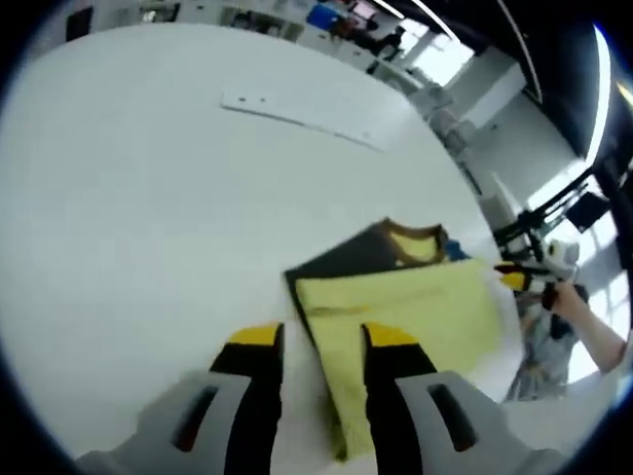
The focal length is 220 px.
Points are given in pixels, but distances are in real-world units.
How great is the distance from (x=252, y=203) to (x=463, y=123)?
3815mm

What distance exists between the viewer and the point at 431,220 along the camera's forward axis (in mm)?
337

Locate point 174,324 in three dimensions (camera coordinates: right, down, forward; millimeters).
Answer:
(-97, 60, 117)

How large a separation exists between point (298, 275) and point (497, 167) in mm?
4862

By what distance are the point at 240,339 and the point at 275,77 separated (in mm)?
443

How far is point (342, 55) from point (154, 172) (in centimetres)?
221.0

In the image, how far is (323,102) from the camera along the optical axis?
364mm

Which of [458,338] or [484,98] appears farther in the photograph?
[484,98]

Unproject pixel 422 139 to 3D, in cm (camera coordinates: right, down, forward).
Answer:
(32.9, -30.3, 57.1)

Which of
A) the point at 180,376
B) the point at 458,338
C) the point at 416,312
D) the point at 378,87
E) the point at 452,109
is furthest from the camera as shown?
the point at 452,109

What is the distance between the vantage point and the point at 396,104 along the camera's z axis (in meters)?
0.652

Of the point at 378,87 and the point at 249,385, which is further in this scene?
the point at 378,87

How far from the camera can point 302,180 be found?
236 millimetres

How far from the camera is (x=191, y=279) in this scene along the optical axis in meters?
0.138

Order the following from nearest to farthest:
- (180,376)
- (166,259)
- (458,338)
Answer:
(180,376) < (166,259) < (458,338)

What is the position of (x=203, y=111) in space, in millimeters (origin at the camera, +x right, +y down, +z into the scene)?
(-144, -158, 217)

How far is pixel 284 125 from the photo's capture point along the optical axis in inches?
10.65

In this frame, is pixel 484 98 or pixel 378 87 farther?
pixel 484 98

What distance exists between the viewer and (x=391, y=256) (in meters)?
0.238

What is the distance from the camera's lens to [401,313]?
0.669 feet

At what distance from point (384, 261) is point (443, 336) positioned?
0.134m

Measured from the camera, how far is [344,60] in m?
1.594

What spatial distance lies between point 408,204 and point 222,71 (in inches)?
15.78
